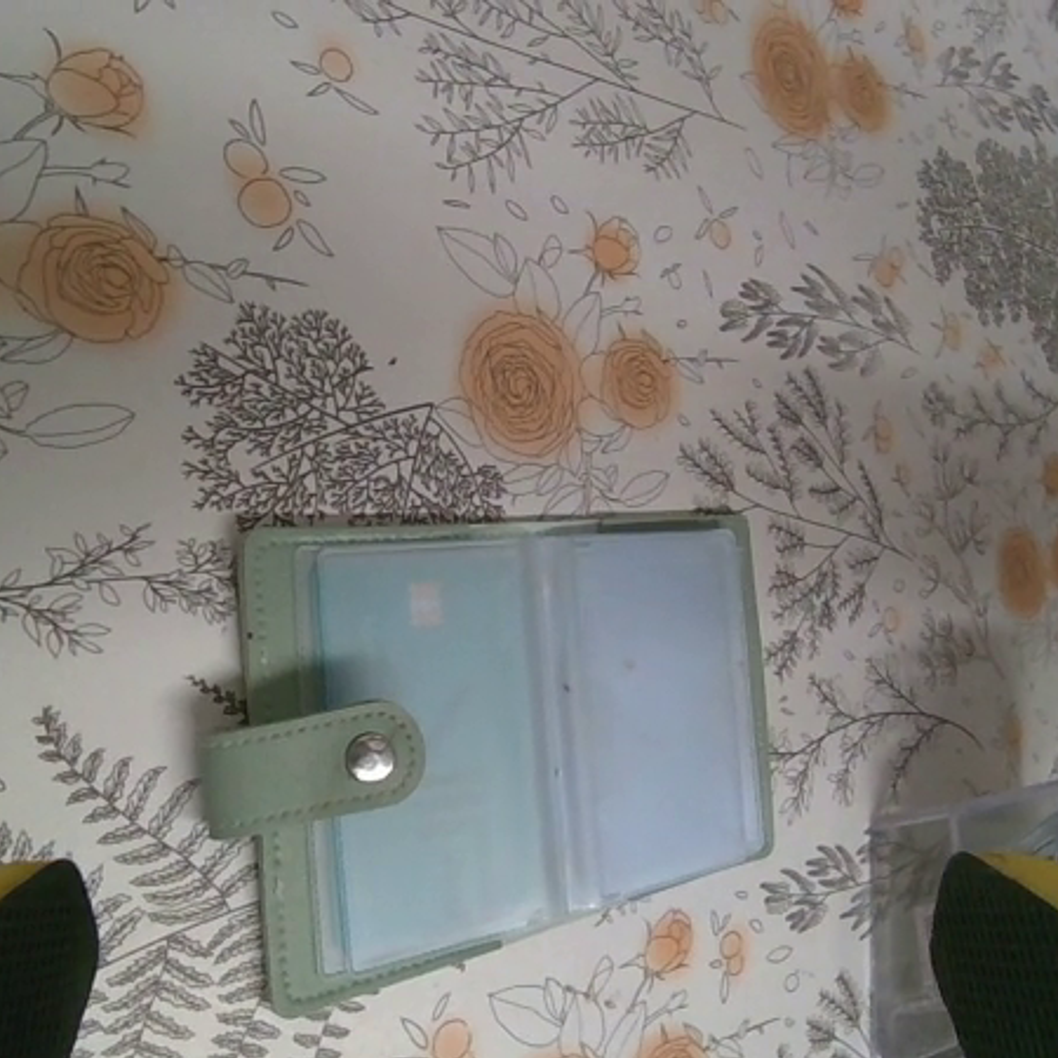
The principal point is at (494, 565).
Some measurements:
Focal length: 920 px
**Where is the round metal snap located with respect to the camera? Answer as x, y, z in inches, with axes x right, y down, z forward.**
(-1.0, 1.6, 7.7)

